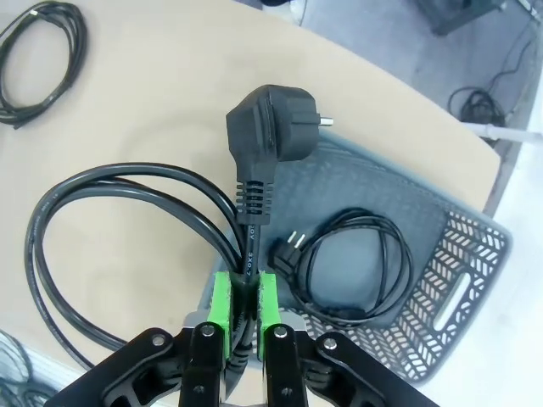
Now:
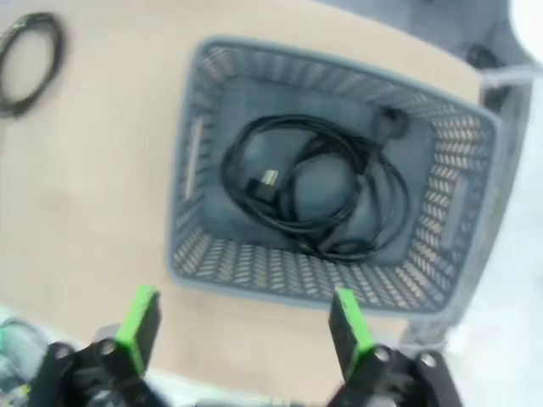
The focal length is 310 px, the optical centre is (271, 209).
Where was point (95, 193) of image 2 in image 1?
[102, 229]
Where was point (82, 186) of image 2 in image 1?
[88, 219]
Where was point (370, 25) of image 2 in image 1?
[417, 105]
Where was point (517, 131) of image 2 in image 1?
[500, 179]
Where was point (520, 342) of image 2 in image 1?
[470, 378]
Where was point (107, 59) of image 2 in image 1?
[133, 83]
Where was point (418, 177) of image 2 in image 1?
[423, 256]
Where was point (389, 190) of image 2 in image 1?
[396, 266]
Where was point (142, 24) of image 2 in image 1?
[180, 50]
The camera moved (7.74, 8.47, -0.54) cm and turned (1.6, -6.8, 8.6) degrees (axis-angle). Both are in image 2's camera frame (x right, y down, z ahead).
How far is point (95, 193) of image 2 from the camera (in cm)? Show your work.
Same point in image 1: (102, 229)
Lens distortion: too large to triangulate
Depth ≈ 37.4 cm
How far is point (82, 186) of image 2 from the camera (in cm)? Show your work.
Same point in image 1: (88, 219)
Lens distortion: too large to triangulate
Depth ≈ 37.1 cm
